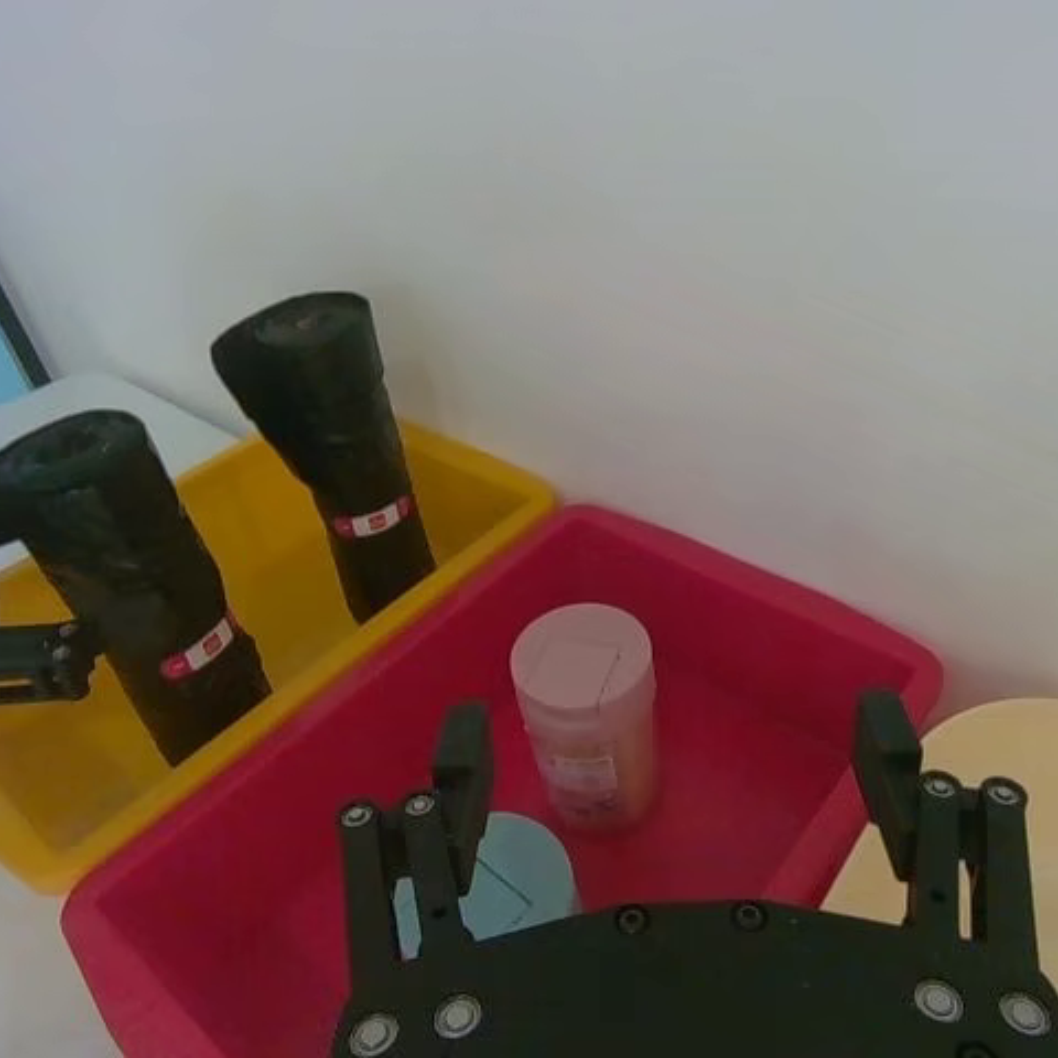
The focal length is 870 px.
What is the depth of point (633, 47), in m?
0.27
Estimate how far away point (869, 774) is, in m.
0.16
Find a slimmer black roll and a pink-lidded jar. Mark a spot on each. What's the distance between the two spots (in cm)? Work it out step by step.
Slimmer black roll: pixel (298, 364), depth ≈ 32.7 cm
Pink-lidded jar: pixel (583, 660), depth ≈ 29.8 cm
Gap across the image ≈ 15.3 cm
Depth gap = 32.7 - 29.8 = 2.9 cm
Distance = sqrt(gap across the image^2 + depth gap^2) = sqrt(15.3^2 + 2.9^2) = 15.6 cm
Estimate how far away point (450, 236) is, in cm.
36.5
